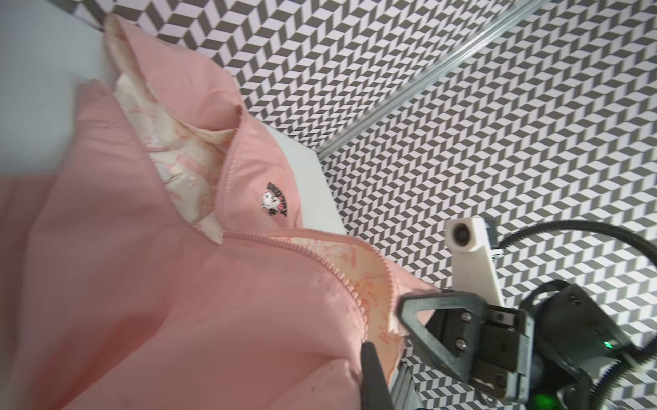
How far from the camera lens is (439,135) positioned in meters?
0.67

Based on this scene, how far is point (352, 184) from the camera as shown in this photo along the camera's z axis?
78.1cm

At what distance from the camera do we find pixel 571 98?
546 millimetres

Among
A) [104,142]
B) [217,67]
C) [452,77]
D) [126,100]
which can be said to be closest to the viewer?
[104,142]

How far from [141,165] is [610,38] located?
3.019ft

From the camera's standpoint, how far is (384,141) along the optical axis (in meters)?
0.74

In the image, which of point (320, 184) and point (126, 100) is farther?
point (320, 184)

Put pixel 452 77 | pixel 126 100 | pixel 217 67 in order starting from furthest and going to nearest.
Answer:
pixel 452 77 → pixel 217 67 → pixel 126 100

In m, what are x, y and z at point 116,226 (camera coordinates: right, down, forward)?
(-0.221, 0.004, 0.215)

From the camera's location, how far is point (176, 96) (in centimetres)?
32.3

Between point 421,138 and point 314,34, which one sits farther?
point 421,138

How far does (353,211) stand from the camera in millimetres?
773

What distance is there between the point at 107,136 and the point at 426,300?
0.34 m

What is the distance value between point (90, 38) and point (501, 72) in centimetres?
81.7

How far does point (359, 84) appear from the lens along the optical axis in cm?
63.4

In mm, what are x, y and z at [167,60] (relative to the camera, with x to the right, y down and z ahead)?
(-257, -211, 319)

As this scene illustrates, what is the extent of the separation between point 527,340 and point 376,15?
574 mm

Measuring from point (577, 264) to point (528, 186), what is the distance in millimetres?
202

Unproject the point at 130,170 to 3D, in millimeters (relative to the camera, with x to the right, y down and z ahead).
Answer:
(-222, -48, 229)

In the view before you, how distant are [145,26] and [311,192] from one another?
42.4 cm

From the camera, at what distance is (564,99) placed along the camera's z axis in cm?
55.2

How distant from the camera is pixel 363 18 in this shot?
469 mm
